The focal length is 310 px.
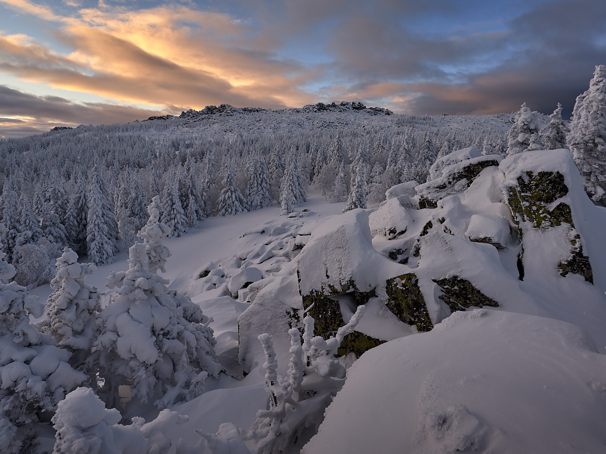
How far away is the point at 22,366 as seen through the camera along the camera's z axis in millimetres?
6245

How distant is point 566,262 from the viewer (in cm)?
816

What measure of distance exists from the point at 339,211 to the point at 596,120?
30.2 m

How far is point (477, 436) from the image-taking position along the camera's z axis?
307 centimetres

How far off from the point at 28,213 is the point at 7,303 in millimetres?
37481

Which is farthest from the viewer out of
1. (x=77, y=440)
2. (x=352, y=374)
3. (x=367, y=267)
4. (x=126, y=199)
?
(x=126, y=199)

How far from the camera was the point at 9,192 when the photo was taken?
3426 centimetres

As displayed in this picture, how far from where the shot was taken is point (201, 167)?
68.5 metres

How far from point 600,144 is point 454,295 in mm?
18938

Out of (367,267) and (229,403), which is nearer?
(229,403)

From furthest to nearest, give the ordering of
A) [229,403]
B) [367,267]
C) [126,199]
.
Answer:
[126,199] > [367,267] > [229,403]

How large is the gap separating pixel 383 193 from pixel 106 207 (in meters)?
37.9

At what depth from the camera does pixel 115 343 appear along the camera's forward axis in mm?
7832

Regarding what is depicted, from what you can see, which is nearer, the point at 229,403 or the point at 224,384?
the point at 229,403

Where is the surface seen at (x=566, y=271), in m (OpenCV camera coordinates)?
(6.65, 1.13, 8.07)

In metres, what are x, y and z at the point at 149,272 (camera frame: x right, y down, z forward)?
(-4.39, 1.30, 8.78)

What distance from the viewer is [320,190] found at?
67872 millimetres

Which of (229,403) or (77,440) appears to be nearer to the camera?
(77,440)

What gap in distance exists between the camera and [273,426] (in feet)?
14.0

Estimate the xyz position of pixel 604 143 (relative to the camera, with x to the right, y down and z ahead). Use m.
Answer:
(17.60, -4.86, 18.74)

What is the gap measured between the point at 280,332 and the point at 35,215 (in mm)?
43254

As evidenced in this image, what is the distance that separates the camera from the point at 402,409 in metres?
3.72

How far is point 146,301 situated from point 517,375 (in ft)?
27.2
